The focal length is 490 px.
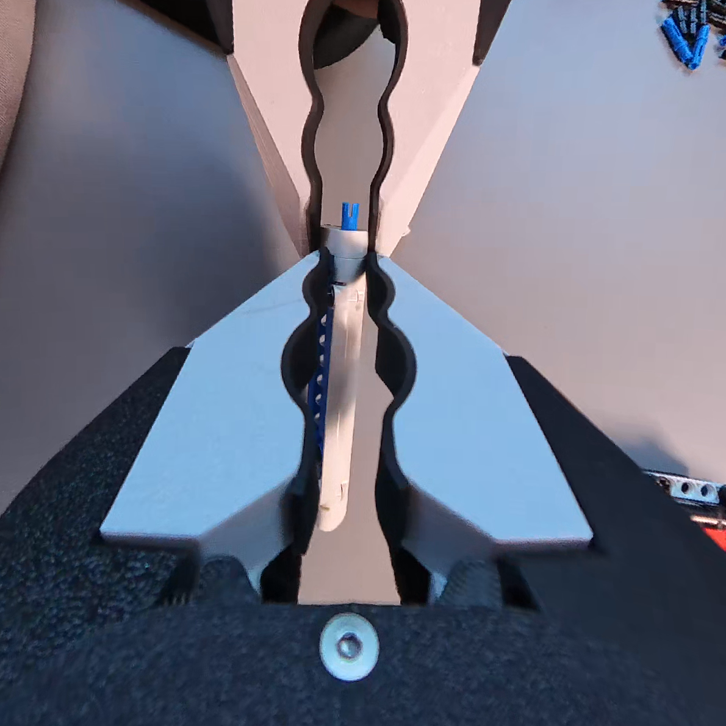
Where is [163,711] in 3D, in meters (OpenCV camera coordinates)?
(-0.018, 0.031, 0.049)

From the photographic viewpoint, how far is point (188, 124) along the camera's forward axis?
214 millimetres

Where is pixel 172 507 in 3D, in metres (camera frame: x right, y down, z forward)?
(-0.026, 0.019, 0.069)

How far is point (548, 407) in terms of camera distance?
0.280 feet

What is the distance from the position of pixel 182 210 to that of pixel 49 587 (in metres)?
0.184

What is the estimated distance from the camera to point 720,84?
24.0 centimetres

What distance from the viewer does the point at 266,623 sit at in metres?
0.055

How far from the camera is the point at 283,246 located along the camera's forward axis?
215 mm

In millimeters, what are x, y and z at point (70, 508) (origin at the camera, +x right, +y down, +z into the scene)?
(-40, 19, 69)

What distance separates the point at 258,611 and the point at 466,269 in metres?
0.190

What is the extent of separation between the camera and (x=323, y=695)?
5.1cm

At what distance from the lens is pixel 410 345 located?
0.320ft

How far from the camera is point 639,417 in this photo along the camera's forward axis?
225 mm

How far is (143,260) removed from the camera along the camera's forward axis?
0.685 ft
